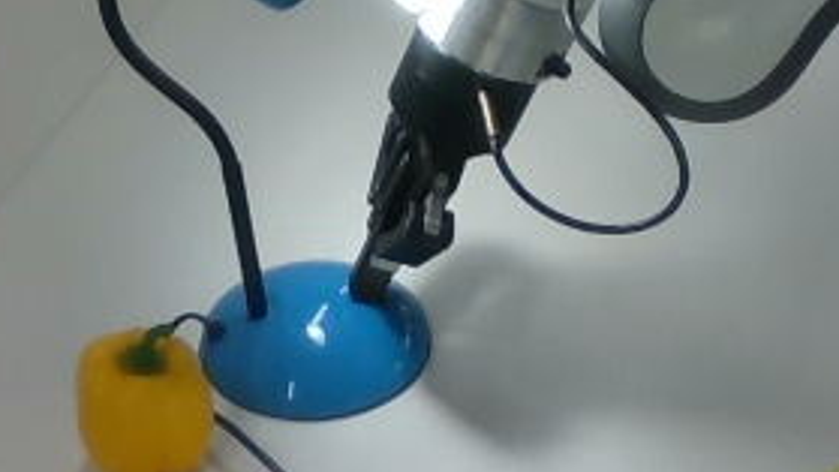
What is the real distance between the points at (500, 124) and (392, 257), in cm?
10.5
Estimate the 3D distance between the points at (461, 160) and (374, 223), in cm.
9.1
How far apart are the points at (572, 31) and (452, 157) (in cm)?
9.6
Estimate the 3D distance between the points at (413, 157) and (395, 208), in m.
0.037
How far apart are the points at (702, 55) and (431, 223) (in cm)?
21.5
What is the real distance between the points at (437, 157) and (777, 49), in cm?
22.2
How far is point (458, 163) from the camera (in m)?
1.000
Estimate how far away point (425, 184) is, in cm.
100.2
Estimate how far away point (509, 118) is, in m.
0.994
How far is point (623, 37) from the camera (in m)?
0.862
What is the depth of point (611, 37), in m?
0.870
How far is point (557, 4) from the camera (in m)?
0.944
